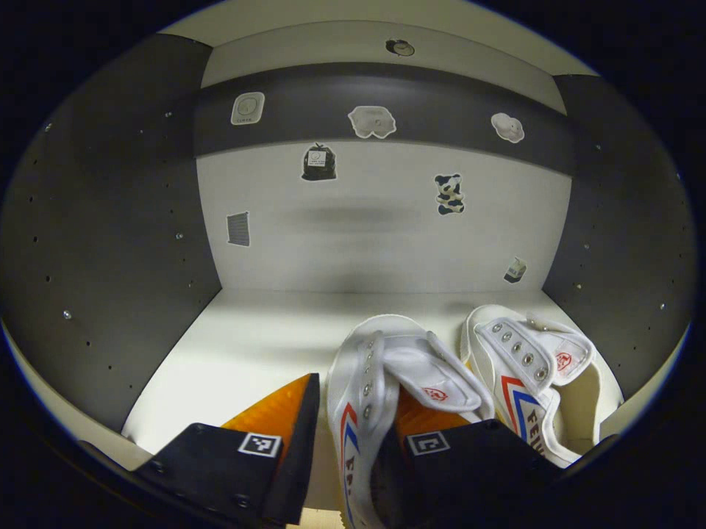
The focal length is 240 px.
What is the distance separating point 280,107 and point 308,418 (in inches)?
11.90

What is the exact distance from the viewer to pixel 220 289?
11.89 inches

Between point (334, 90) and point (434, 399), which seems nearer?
point (434, 399)

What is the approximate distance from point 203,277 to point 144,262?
0.106 meters

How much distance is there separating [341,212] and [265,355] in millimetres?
190

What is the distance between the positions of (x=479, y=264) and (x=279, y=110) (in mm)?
325

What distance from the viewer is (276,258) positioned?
284mm

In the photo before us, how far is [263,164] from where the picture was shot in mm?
227

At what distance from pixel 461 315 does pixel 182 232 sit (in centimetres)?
35.0

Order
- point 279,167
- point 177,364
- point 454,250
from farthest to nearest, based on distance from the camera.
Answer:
point 454,250 → point 279,167 → point 177,364

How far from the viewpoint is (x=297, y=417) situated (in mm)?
83

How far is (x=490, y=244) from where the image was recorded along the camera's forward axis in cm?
26.8

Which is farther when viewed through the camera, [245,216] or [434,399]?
[245,216]

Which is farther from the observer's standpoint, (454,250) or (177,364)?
(454,250)

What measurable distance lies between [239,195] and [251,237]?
6.2cm

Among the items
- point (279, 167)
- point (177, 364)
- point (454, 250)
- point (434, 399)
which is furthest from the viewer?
point (454, 250)

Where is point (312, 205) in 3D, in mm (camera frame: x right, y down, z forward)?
(-45, -75, 252)

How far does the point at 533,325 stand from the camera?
0.464 ft

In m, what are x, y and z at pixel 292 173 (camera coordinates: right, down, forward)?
(-0.065, -0.113, 0.233)

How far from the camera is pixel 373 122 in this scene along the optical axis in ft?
0.672

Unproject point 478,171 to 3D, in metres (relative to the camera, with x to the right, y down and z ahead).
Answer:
(0.146, -0.122, 0.225)

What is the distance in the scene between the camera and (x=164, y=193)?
0.172 meters

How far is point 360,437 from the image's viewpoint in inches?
3.48
